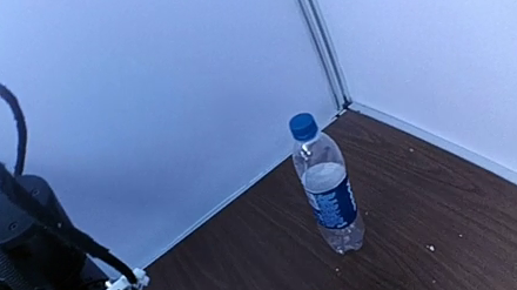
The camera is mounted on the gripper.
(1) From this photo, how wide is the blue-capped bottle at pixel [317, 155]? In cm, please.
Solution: About 5.6 centimeters.
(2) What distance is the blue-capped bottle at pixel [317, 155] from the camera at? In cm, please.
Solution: About 45.6 centimeters.
